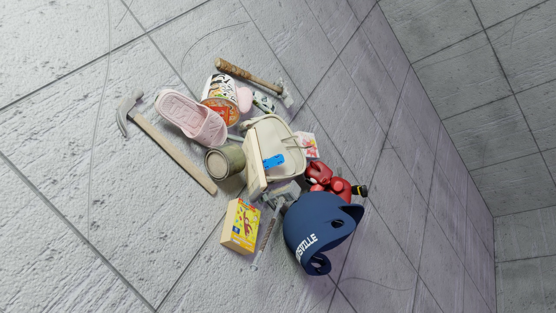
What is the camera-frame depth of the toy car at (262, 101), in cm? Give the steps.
Edges: (252, 94), (275, 111)
True span across the line of sight: about 9.6 cm
Span in the image = sqrt((275 - 252)^2 + (111 - 94)^2) = 29 px
Focal length: about 400 px
Depth = focal length * true span / span in the image = 400 * 9.6 / 29 = 132.4 cm
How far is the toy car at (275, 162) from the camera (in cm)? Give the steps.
Edges: (263, 165), (284, 157)
True span across the line of sight: about 6.9 cm
Span in the image = sqrt((284 - 263)^2 + (165 - 157)^2) = 22 px
Depth = focal length * true span / span in the image = 400 * 6.9 / 22 = 125.5 cm
